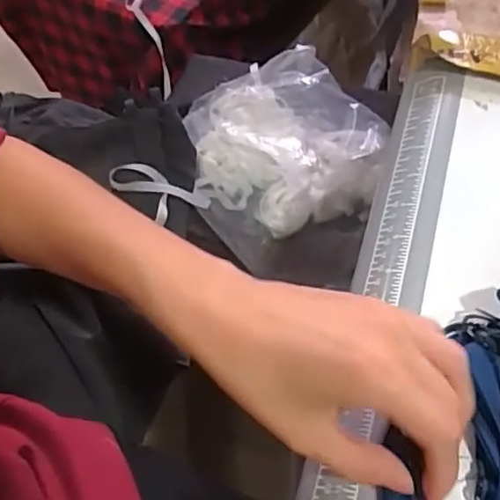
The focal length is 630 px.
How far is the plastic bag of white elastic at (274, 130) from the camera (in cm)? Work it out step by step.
Edge pixels: (185, 129), (388, 129)
True size ≈ 24.5 cm
Size in pixels = 388 - 185 = 203 px
Distance from the camera = focal length * true size / size in pixels = 630 * 24.5 / 203 = 76.0 cm
